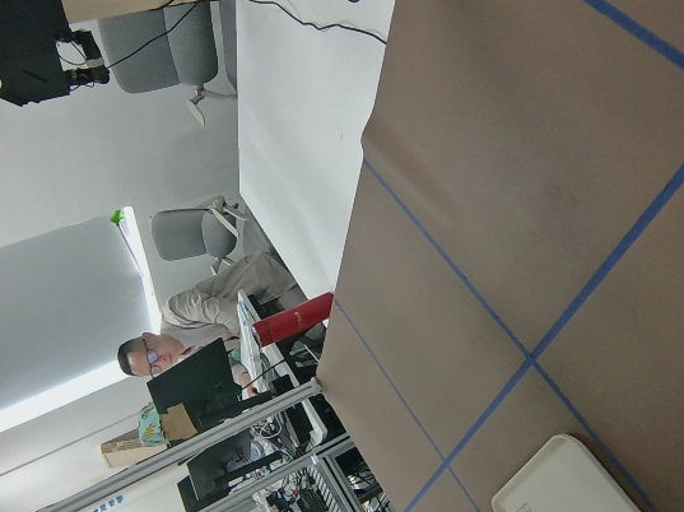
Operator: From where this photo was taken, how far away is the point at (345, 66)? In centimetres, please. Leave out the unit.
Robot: 108.2
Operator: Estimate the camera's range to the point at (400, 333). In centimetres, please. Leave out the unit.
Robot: 103.6
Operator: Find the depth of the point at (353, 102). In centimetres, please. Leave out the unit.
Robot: 110.4
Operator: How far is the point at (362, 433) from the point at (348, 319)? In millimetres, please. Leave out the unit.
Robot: 342
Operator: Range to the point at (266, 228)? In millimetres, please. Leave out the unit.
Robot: 1794
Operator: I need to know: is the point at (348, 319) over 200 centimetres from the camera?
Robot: No
